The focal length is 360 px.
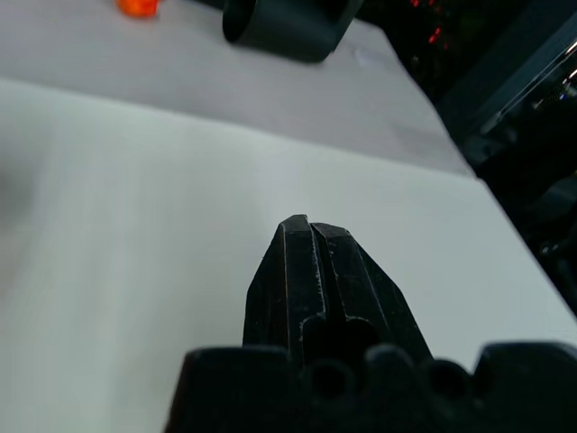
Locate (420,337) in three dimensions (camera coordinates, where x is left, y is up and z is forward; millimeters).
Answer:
(-23, -21, 60)

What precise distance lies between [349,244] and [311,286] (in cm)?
1.4

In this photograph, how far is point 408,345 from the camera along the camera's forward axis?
0.06 meters

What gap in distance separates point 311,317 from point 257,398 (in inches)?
0.77

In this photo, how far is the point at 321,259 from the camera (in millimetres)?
73

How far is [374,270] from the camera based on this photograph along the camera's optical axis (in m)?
0.07

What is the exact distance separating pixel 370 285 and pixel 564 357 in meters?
0.03

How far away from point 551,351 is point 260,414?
3.8 centimetres

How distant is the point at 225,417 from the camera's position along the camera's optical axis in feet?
0.13

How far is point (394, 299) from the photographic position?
6.6 centimetres

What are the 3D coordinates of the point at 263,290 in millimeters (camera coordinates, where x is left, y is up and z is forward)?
(4, -15, 70)

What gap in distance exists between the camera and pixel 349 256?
0.07m

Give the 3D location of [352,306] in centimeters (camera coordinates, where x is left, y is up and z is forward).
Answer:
(-1.2, -1.6, 6.2)

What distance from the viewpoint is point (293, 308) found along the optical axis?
0.202 ft

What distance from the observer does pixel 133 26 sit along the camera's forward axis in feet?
0.96

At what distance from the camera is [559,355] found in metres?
0.04
